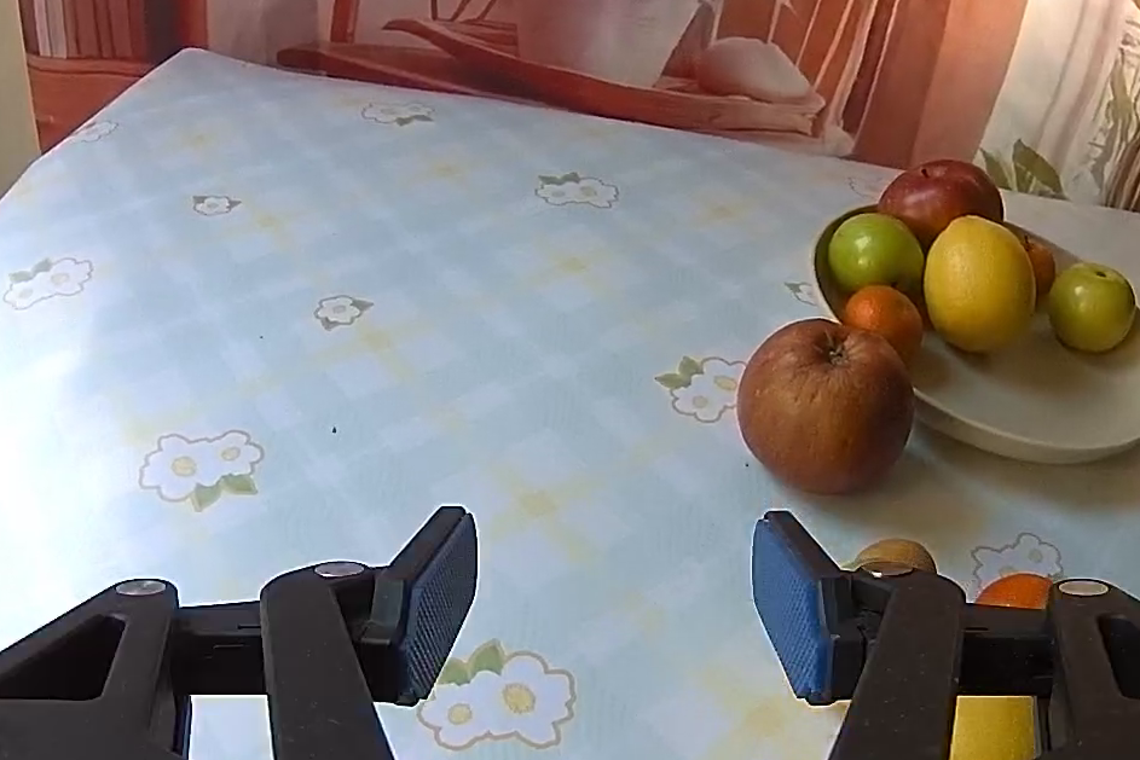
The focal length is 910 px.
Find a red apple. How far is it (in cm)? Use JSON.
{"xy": [825, 405], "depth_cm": 30.5}
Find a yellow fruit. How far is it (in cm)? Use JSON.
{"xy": [979, 285], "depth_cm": 38.0}
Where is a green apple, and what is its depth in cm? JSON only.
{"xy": [1094, 307], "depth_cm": 40.7}
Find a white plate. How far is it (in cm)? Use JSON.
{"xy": [1034, 400], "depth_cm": 38.9}
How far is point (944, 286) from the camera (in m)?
0.389
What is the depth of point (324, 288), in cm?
39.0
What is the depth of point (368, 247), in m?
0.421
